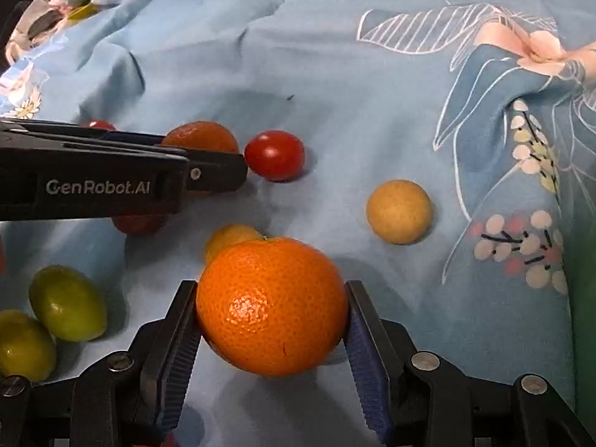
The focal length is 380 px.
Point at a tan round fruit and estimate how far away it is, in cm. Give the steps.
Pixel: (399, 210)
Opposite edges: (382, 240), (418, 185)
Size in pixels = √((418 − 382)² + (240 − 185)²) = 66 px
Actual size ≈ 2.6 cm
Distance from the camera = focal length × actual size / size in pixels = 380 × 2.6 / 66 = 15.0 cm
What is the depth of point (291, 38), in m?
0.25
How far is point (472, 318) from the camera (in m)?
0.10
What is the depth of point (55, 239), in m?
0.21
